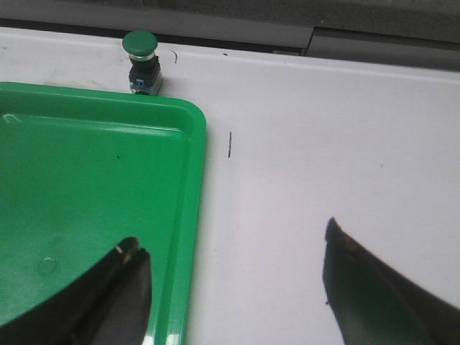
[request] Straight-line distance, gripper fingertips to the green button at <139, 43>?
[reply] Approximately 32.9cm.
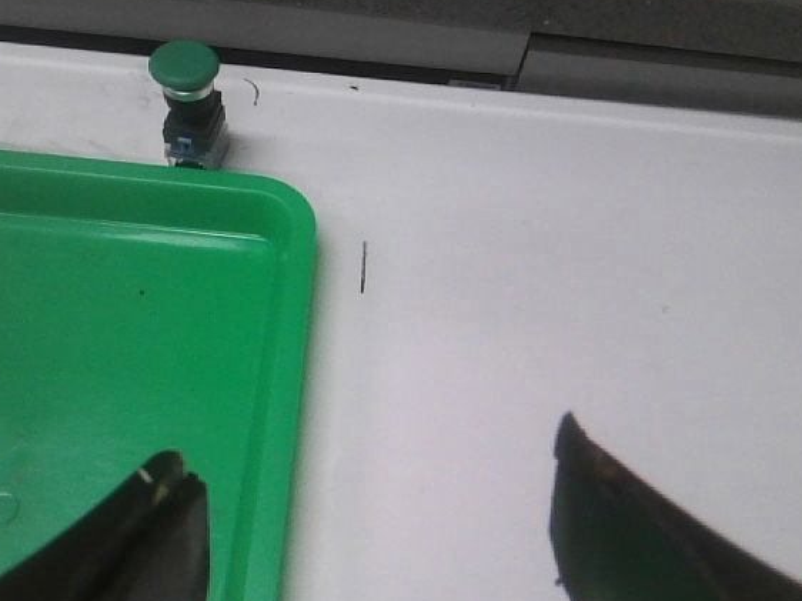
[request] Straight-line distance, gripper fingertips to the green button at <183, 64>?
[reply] Approximately 32.9cm.
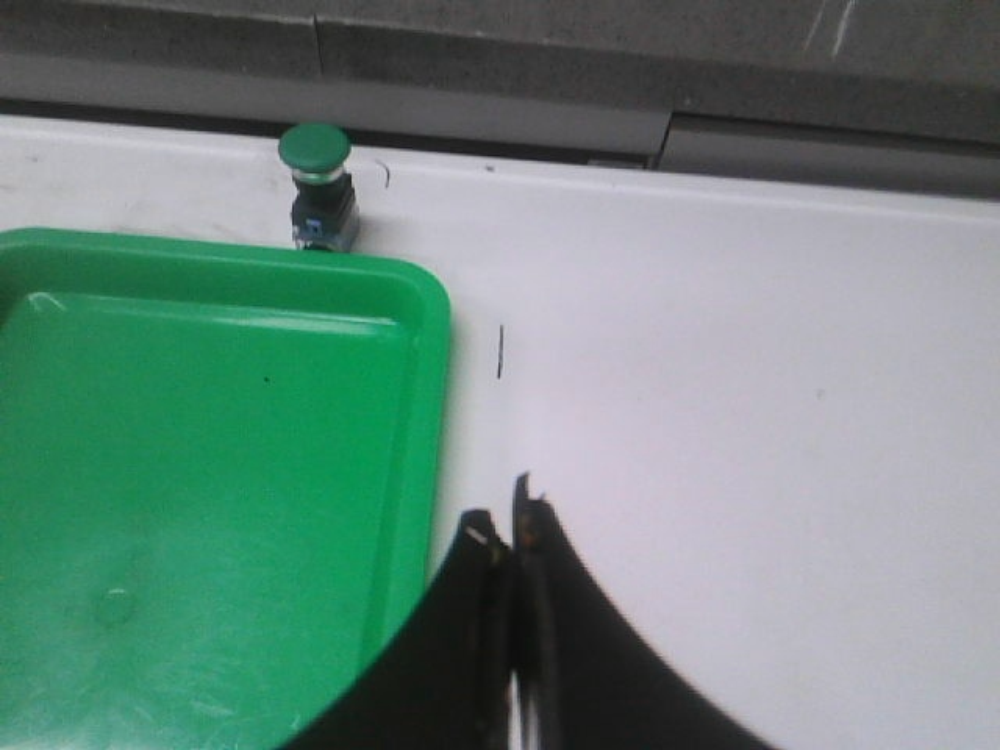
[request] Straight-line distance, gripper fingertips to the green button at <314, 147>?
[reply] Approximately 34.0cm.
